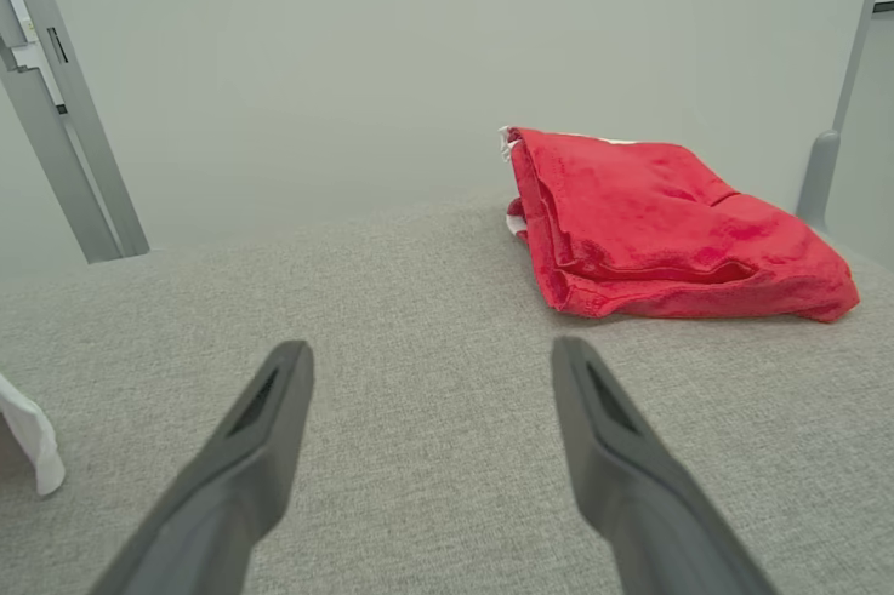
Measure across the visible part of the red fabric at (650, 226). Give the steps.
Actual span ≈ 14.6 cm
Edges: (526, 222), (812, 232)
Apparent span = √((812 - 526)² + (232 - 222)²) = 286 px
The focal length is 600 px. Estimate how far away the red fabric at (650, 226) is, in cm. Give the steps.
Depth = focal length · actual span / apparent span = 600 · 14.6 / 286 = 30.6 cm
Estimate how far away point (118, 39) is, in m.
0.617
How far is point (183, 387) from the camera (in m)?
0.286
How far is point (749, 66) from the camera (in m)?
0.763
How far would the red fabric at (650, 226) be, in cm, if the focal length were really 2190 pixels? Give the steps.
Depth = focal length · actual span / apparent span = 2190 · 14.6 / 286 = 111.8 cm
